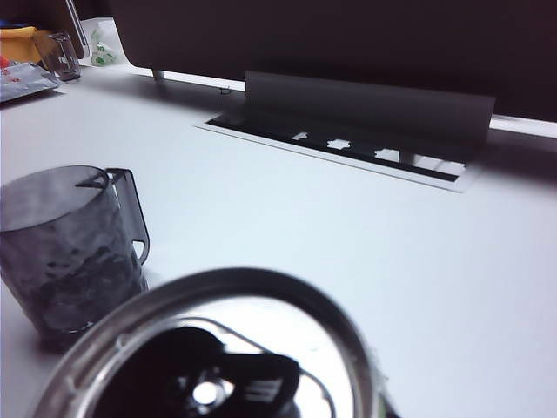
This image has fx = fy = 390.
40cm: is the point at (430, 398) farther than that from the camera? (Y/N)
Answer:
N.
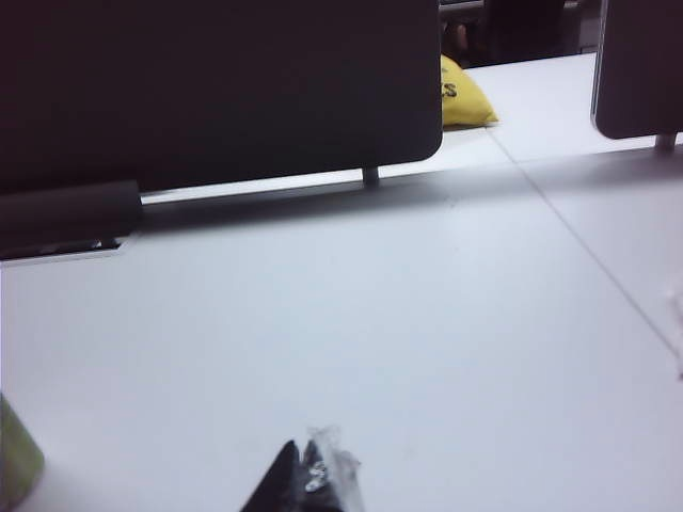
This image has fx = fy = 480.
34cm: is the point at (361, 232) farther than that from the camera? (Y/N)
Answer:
Y.
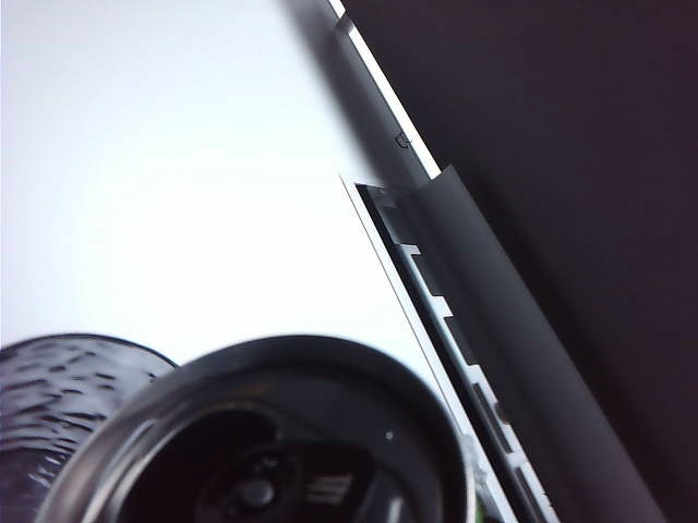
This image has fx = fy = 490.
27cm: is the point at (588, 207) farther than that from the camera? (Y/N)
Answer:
Y.
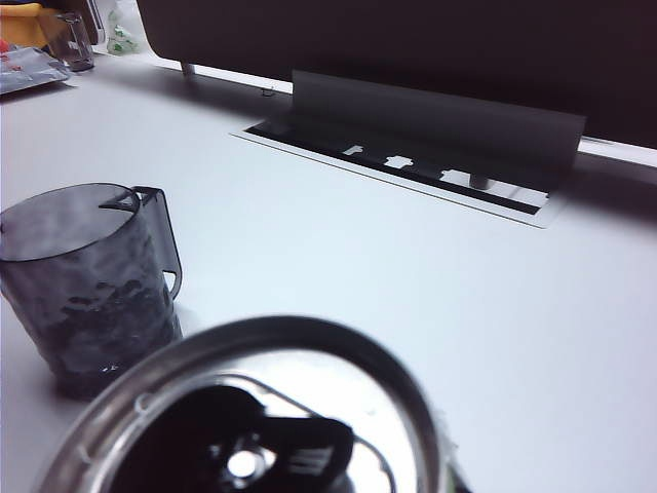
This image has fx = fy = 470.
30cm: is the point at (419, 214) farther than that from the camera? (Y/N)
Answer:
Y.
